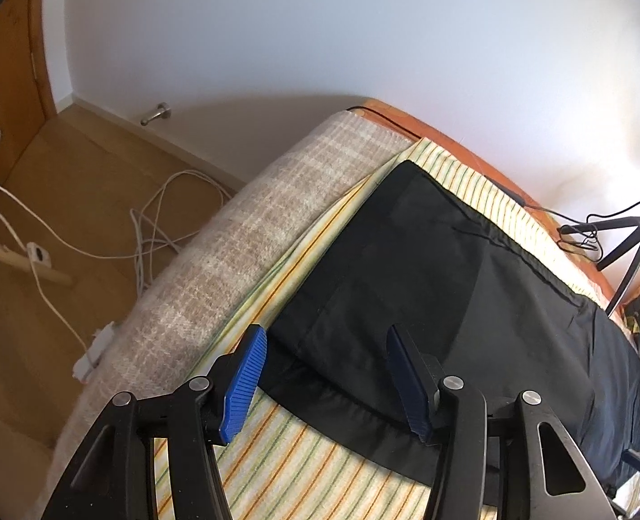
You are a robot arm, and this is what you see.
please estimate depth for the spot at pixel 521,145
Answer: The depth is 27.4 cm.
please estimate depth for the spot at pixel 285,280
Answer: The depth is 14.9 cm.
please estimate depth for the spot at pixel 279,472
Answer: The depth is 9.7 cm.
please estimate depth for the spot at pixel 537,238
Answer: The depth is 24.2 cm.
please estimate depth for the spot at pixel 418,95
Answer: The depth is 30.3 cm.
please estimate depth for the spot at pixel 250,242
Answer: The depth is 16.1 cm.
